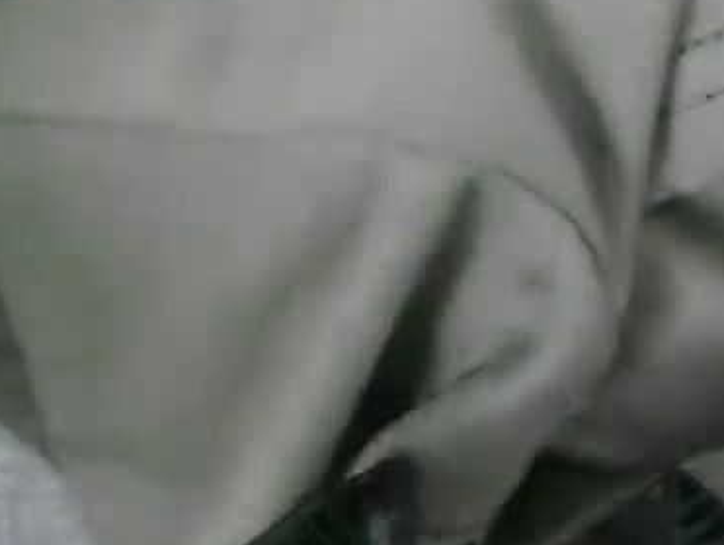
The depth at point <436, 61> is 5 inches.
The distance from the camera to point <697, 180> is 5 inches.
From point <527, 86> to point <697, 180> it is 1 inch.
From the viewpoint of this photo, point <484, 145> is 5 inches away.
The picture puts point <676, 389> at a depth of 5 inches.
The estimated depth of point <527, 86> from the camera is 5 inches.
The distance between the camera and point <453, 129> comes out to 5 inches.
